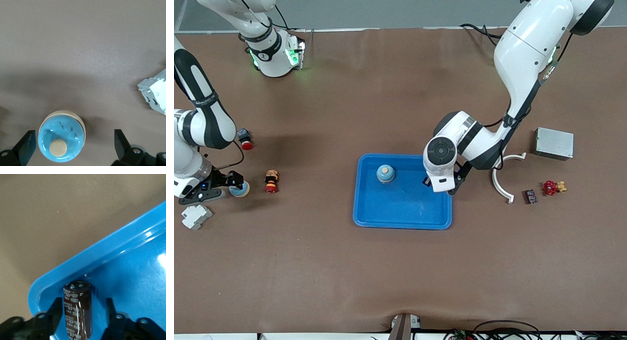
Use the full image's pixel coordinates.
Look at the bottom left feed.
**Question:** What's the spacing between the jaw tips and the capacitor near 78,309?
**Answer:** Distance is 3.2 cm.

